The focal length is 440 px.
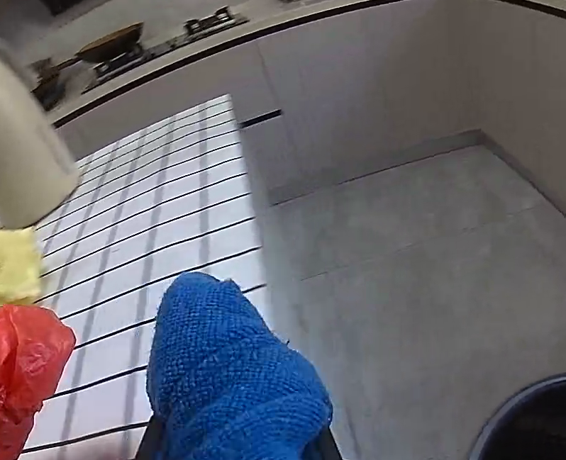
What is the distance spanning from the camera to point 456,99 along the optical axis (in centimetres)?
181.6

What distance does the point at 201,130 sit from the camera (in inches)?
20.47

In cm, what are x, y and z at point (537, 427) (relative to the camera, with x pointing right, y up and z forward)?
(26.6, -18.2, 35.2)

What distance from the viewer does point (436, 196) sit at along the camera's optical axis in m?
1.739

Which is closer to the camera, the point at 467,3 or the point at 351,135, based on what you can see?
the point at 467,3

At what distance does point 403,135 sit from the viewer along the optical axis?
190.3 centimetres

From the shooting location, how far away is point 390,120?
185.1 centimetres

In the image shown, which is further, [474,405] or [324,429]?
[474,405]

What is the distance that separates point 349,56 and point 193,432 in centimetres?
176.8

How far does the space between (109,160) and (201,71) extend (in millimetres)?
1170

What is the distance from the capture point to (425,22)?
159.4 centimetres

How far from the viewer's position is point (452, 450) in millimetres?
919

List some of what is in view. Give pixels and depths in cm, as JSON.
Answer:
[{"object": "blue cloth", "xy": [237, 431], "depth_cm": 8.1}]

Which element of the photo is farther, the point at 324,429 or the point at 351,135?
the point at 351,135

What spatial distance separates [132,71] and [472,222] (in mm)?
1422

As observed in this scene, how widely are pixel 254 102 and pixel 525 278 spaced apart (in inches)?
47.14

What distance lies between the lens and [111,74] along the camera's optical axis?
1.680 m

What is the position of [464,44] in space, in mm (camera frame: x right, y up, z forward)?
(784, 827, 1646)
